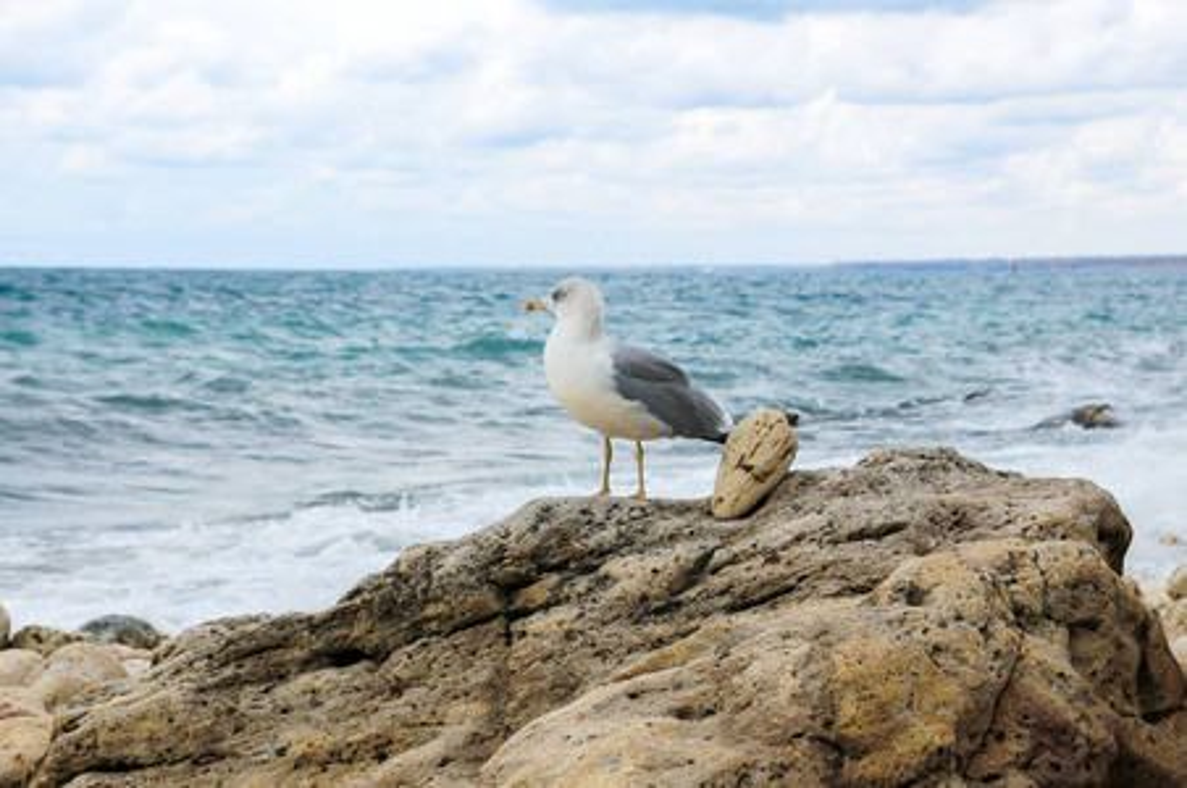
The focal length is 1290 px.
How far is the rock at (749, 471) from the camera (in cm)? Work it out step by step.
Endpoints: (780, 411), (722, 519)
Physical span: about 41.5 cm
Span in the image = sqrt((780 - 722)^2 + (519 - 411)^2) = 123 px
Depth = focal length * physical span / span in the image = 1290 * 41.5 / 123 = 435.2 cm
